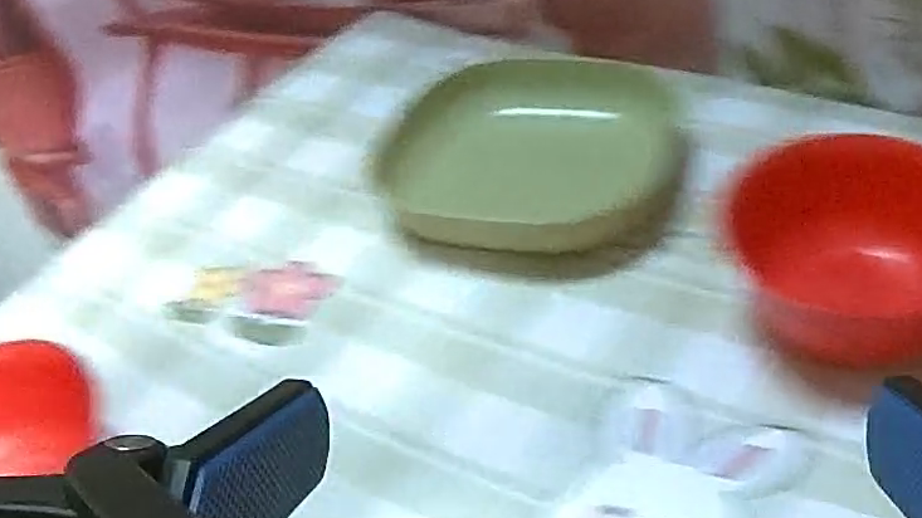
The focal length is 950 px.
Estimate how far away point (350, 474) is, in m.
0.346
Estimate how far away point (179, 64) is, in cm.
82.7
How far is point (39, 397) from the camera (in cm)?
34.1
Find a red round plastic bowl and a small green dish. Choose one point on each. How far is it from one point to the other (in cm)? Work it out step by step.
Red round plastic bowl: pixel (14, 404), depth: about 34.6 cm
Small green dish: pixel (525, 155), depth: about 50.5 cm
Difference across the image: about 24.0 cm
Depth difference = 50.5 - 34.6 = 15.9 cm
Straight-line distance = sqrt(difference across the image^2 + depth difference^2) = sqrt(24.0^2 + 15.9^2) = 28.8 cm
